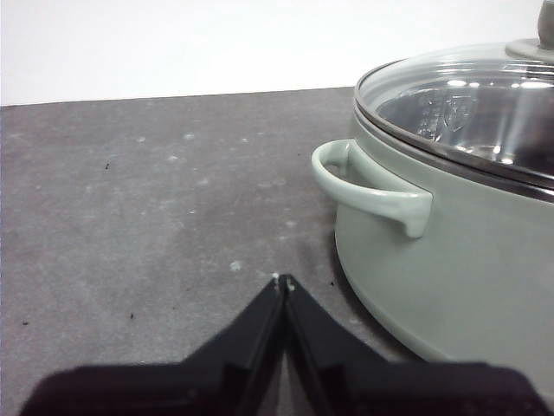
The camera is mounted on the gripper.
From where the picture was taken, the lidded steamer located at (450, 261) is about 163mm away.
From where the picture was taken, the point at (326, 82) is about 770mm away.
From where the picture was taken, the dark counter located at (131, 199) is about 413mm away.
From where the picture was taken, the point at (99, 399) is about 52mm away.
From where the picture was taken, the point at (379, 94) is about 268mm away.
